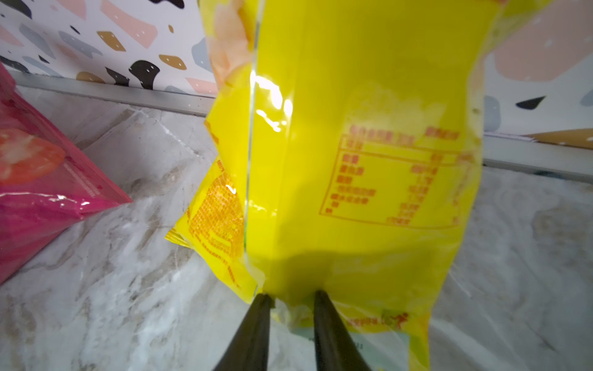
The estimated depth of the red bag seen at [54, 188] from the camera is 13 cm.
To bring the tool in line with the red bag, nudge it left.
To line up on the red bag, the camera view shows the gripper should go up.
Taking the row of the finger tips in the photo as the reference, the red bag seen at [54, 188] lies above it.
